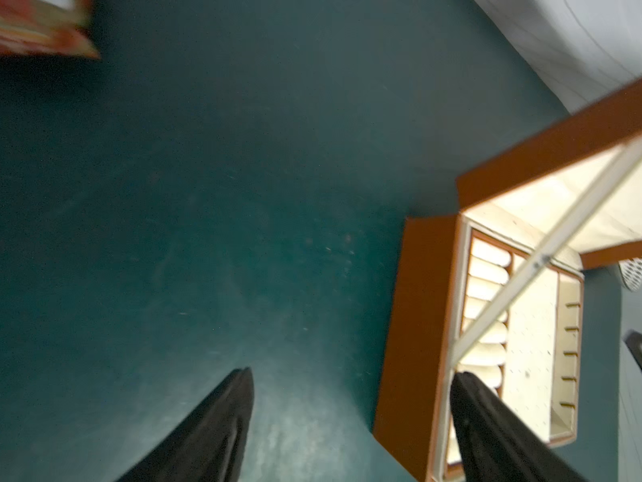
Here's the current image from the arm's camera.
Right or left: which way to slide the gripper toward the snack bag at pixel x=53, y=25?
Pretty sure it's left.

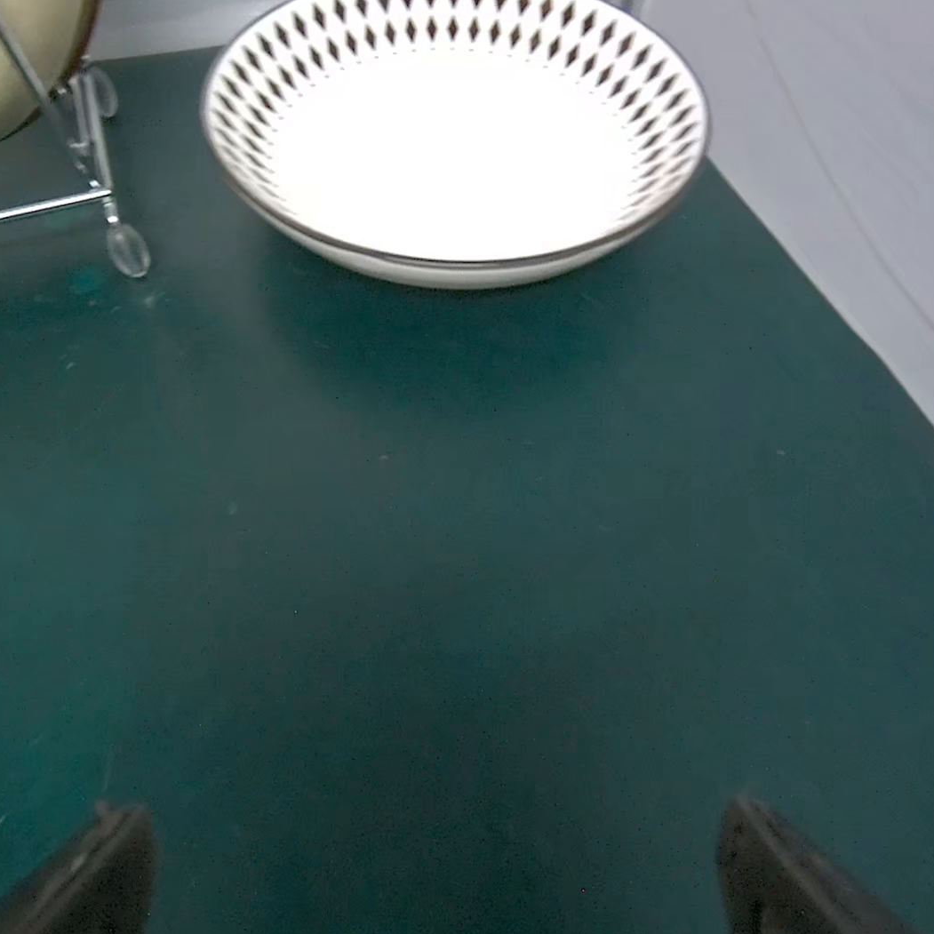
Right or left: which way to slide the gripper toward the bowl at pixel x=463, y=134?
Pretty sure it's right.

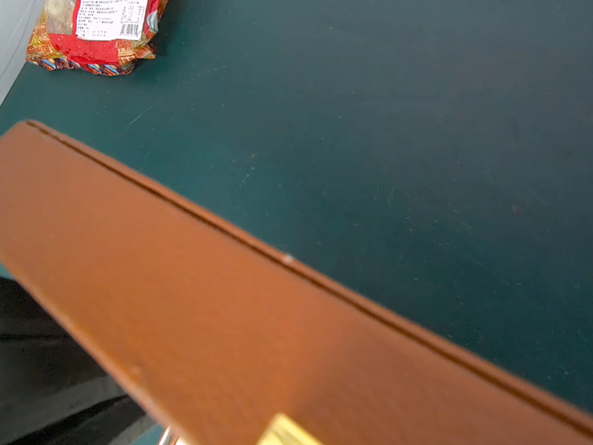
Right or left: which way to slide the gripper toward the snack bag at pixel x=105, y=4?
Pretty sure it's left.

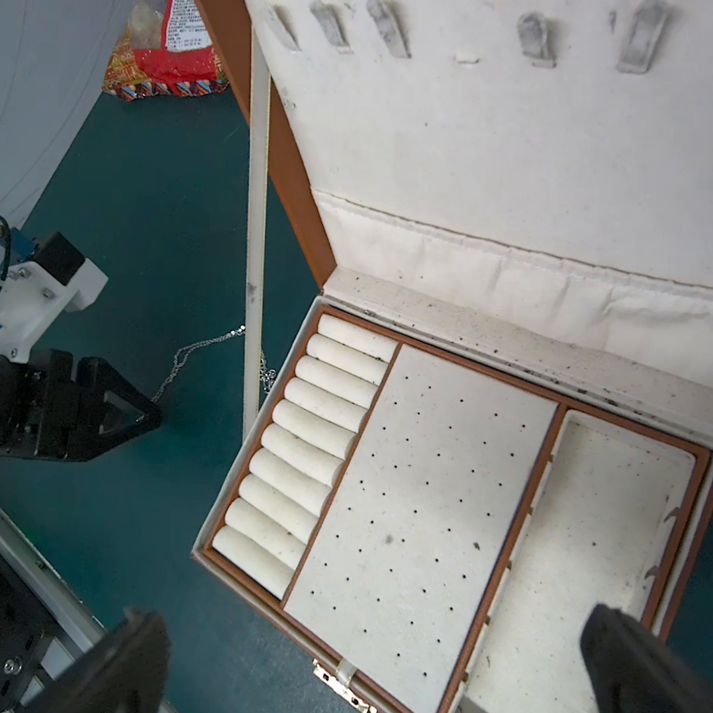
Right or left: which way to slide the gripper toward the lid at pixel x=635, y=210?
Pretty sure it's right.

